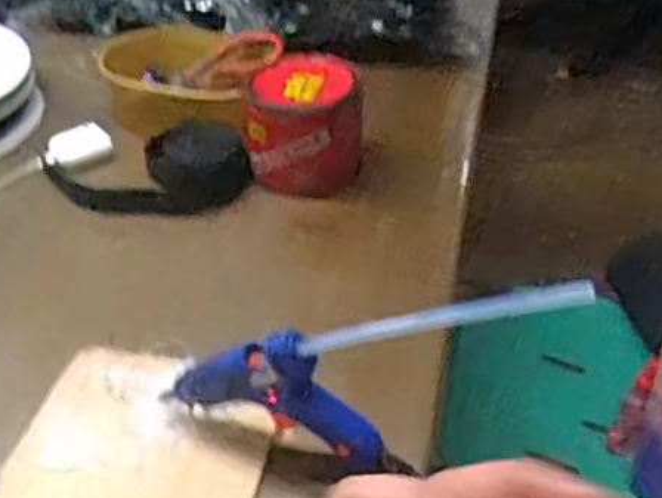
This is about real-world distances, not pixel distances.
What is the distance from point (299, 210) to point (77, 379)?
0.934ft

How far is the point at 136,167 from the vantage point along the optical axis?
2.618 ft

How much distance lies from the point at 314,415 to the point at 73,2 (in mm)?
774

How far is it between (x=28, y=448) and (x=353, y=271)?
0.392 metres

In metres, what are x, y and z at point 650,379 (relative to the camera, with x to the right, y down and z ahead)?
(0.320, 0.135, 0.901)

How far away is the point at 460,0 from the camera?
1.000m

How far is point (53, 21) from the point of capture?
1.088 metres

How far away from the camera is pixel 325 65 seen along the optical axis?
0.809 m

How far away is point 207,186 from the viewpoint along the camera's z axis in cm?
78.2

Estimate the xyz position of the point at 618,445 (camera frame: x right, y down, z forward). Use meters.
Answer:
(0.305, 0.215, 0.945)

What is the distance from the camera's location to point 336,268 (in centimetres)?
81.8

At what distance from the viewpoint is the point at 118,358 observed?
1.949 ft

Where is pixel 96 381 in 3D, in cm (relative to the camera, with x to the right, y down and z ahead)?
(-16.5, 9.4, 57.4)

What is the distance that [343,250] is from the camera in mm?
809

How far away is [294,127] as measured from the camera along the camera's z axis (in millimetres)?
749
